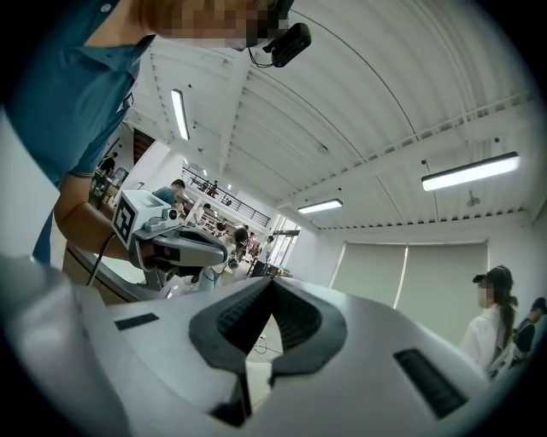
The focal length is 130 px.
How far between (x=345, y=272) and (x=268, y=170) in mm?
3105

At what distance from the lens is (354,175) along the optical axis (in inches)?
61.41

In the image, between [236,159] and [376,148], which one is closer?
[376,148]

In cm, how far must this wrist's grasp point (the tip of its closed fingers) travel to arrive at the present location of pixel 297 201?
290.8

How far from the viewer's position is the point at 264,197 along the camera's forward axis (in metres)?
3.633

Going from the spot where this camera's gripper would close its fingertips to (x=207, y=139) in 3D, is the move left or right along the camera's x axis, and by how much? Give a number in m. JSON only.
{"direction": "left", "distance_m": 1.407}

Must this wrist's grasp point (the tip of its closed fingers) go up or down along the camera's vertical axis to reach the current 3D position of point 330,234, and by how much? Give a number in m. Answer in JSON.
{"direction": "down", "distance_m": 0.412}

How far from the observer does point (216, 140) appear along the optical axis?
2244mm

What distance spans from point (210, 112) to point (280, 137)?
4.086 ft

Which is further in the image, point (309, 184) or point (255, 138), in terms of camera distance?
point (309, 184)

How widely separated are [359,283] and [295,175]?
9.257 ft

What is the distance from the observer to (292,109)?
3.993ft

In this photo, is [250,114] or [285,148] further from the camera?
[285,148]

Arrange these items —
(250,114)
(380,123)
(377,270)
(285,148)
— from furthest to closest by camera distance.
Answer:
(377,270) > (285,148) > (250,114) > (380,123)

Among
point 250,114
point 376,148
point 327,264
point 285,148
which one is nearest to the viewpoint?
point 376,148

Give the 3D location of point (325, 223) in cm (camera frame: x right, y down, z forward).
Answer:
(150.3, 11.5, 366.9)

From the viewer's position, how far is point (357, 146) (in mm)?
1269

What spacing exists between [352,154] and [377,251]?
2.355m

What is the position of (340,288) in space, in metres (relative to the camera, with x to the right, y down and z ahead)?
(1.680, 1.744, 2.851)

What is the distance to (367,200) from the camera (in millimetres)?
2003

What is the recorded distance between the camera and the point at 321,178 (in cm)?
211.6

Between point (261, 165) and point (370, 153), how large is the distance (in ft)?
6.229

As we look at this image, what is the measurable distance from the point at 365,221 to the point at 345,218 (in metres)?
0.471

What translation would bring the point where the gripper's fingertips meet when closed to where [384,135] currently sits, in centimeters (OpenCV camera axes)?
(116.4, -93.9, 86.9)

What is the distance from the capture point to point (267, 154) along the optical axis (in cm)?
210.3

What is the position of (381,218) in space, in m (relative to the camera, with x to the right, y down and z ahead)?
(2.183, -0.025, 2.197)

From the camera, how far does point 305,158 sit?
6.081ft
